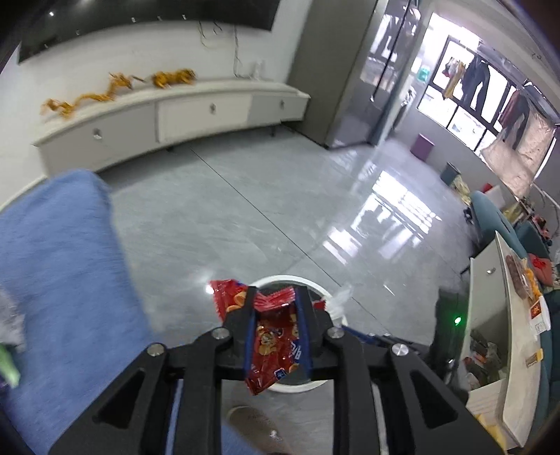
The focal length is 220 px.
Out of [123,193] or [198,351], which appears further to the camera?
[123,193]

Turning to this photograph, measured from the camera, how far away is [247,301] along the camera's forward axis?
0.102 meters

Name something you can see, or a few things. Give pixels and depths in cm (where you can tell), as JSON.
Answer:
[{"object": "long white cabinet", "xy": [168, 116], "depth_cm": 85.8}, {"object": "white-rimmed bin", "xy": [298, 387], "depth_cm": 31.3}, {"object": "white wall", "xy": [105, 60]}, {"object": "tall grey cupboard", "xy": [343, 70], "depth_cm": 118.0}, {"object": "tall windows", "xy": [483, 91]}, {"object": "red snack wrapper", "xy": [277, 345], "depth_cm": 11.2}]

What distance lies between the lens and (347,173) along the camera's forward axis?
4.898 ft

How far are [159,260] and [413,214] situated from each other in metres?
1.680

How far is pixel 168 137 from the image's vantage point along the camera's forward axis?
0.955 metres

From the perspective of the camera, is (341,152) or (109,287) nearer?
(109,287)

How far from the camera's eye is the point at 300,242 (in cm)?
92.8

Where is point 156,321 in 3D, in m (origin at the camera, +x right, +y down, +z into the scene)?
(-0.379, 0.270, 0.562)

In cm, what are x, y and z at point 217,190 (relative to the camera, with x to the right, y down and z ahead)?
(-29.2, -22.5, 101.1)

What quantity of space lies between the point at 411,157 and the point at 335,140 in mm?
1826

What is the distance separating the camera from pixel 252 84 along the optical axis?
3.807 ft

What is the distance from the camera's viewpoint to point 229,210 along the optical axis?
0.944m

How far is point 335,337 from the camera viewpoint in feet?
0.240

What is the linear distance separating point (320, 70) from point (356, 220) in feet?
4.011

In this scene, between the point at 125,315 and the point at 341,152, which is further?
the point at 341,152

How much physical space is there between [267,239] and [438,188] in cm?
254.6

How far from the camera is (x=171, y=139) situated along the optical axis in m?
0.981
